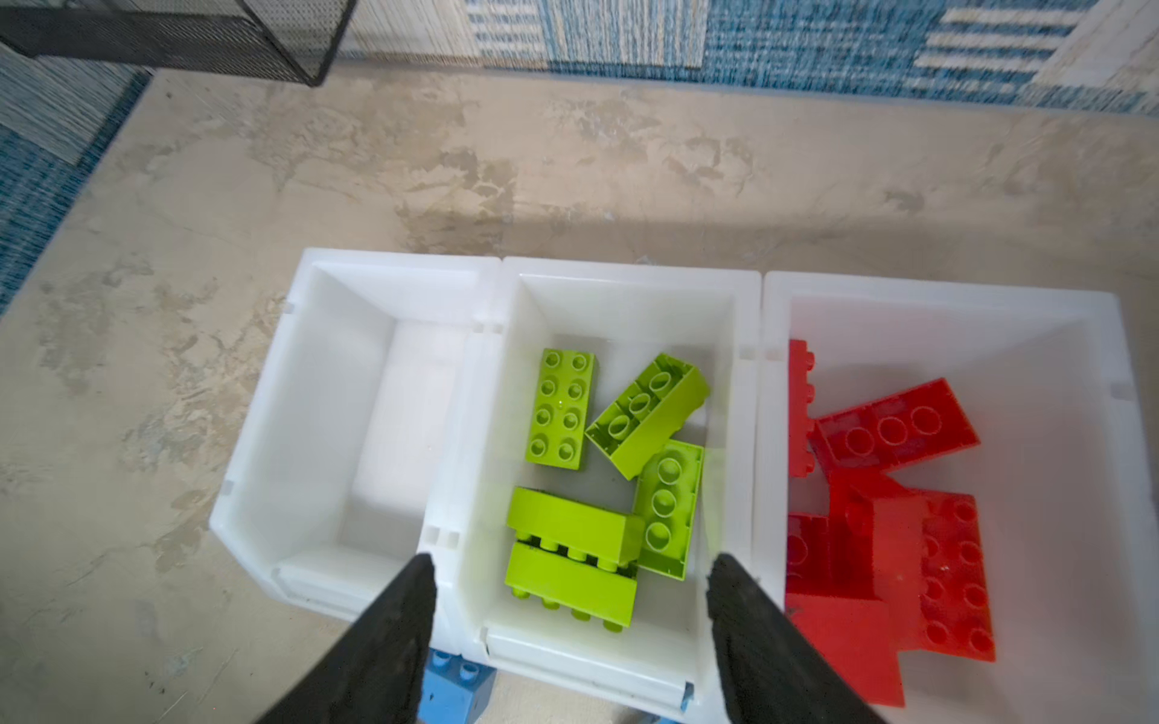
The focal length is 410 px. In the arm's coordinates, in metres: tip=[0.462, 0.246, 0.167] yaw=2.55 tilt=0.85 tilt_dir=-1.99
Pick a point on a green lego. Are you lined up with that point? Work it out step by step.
Green lego: pixel (666, 486)
Going straight down, the gripper lands at: (610, 557)
Gap right in the image ~ 0.028 m
Gap up in the image ~ 0.030 m
Image right, in the arm's axes = (cos(yaw), sin(yaw)) = (cos(2.55), sin(2.55)) = (-0.830, 0.558)
Image up, in the arm's axes = (-sin(yaw), cos(yaw)) = (-0.558, -0.830)
Move = gap right * image right + gap up * image up = 0.028 * (-0.830, 0.558) + 0.030 * (-0.558, -0.830) = (-0.040, -0.009) m
Goal = tip + move = (0.462, 0.246) + (-0.040, -0.009) = (0.422, 0.237) m
Length of the move = sqrt((-0.040)**2 + (-0.009)**2) = 0.041 m
Lined up (within 0.02 m)? 0.041 >= 0.02, so no
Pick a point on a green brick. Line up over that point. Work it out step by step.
Green brick: pixel (654, 408)
Going straight down, the gripper lands at: (610, 557)
Gap right in the image ~ 0.024 m
Gap up in the image ~ 0.066 m
Image right, in the arm's axes = (cos(yaw), sin(yaw)) = (cos(2.55), sin(2.55)) = (-0.830, 0.558)
Image up, in the arm's axes = (-sin(yaw), cos(yaw)) = (-0.558, -0.830)
Move = gap right * image right + gap up * image up = 0.024 * (-0.830, 0.558) + 0.066 * (-0.558, -0.830) = (-0.057, -0.041) m
Goal = tip + move = (0.462, 0.246) + (-0.057, -0.041) = (0.405, 0.205) m
Length of the move = sqrt((-0.057)**2 + (-0.041)**2) = 0.070 m
Lined up already (within 0.02 m)? 0.070 >= 0.02, so no
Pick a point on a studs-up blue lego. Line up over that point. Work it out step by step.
Studs-up blue lego: pixel (456, 682)
Going straight down, the gripper lands at: (610, 557)
Gap right in the image ~ -0.079 m
Gap up in the image ~ -0.054 m
Image right, in the arm's axes = (cos(yaw), sin(yaw)) = (cos(2.55), sin(2.55)) = (-0.830, 0.558)
Image up, in the arm's axes = (-sin(yaw), cos(yaw)) = (-0.558, -0.830)
Move = gap right * image right + gap up * image up = -0.079 * (-0.830, 0.558) + (-0.054) * (-0.558, -0.830) = (0.096, 0.001) m
Goal = tip + move = (0.462, 0.246) + (0.096, 0.001) = (0.558, 0.247) m
Length of the move = sqrt(0.096**2 + 0.001**2) = 0.096 m
Lined up already (within 0.02 m)? 0.096 >= 0.02, so no
